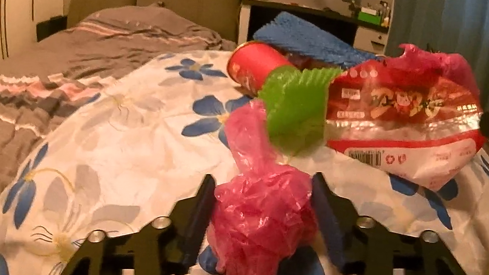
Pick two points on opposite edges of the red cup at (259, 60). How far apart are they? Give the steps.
Actual size ≈ 6.5 cm
Endpoints: (233, 80), (275, 49)
Apparent size = √((275 − 233)² + (80 − 49)²) = 52 px
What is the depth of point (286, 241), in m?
0.091
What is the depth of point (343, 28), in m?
1.326
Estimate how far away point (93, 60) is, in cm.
78.7
